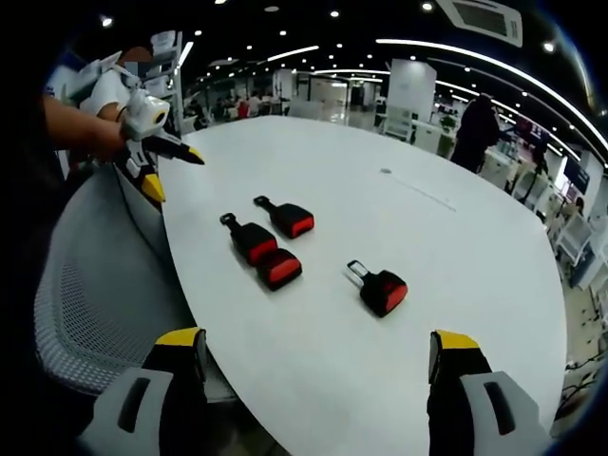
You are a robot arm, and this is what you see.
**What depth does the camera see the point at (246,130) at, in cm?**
112 centimetres

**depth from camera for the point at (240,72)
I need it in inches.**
170 inches

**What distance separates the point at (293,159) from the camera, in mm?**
650 millimetres

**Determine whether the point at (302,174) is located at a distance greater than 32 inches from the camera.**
no

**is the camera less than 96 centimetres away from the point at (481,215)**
yes

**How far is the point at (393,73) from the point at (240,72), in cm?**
436 centimetres

